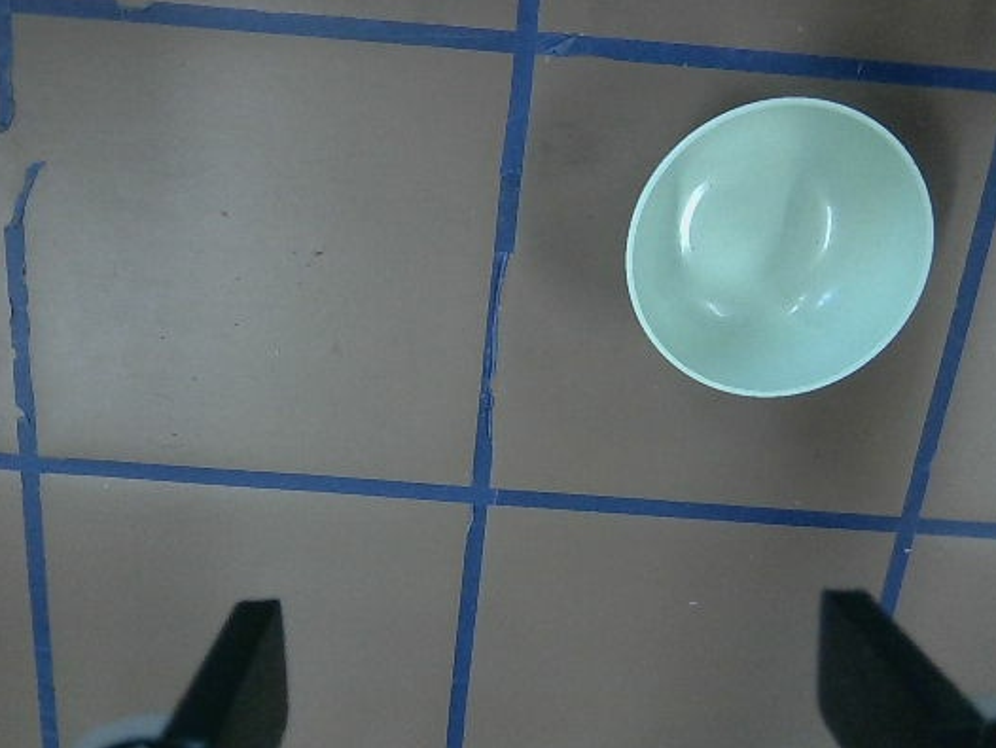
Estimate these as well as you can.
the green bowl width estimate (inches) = 5.3
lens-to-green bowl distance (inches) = 17.4
